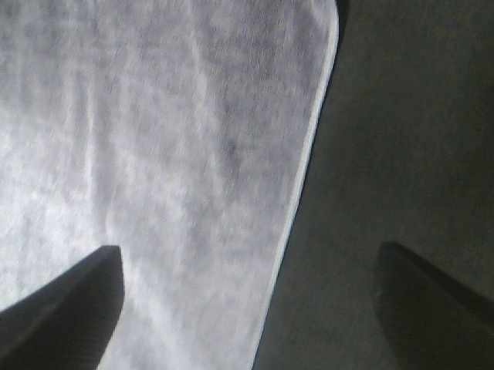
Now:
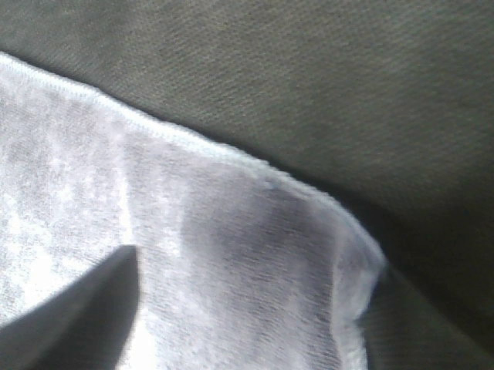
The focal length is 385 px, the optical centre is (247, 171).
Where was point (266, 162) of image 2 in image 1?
out of view
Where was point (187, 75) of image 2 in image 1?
out of view
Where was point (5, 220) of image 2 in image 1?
[106, 35]
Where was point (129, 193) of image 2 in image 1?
out of view
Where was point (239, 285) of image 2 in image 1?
[259, 37]
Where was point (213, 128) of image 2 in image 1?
out of view
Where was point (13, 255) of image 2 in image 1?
[112, 58]
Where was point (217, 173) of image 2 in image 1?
out of view
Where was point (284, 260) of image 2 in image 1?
[283, 17]
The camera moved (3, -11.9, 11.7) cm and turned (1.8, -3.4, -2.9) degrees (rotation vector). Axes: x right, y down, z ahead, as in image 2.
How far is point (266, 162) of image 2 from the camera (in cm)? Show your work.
Same point in image 1: out of view, so can't triangulate
Estimated depth ~ 12.9 cm
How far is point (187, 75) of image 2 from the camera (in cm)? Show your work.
Same point in image 1: out of view, so can't triangulate
Estimated depth ~ 13.5 cm
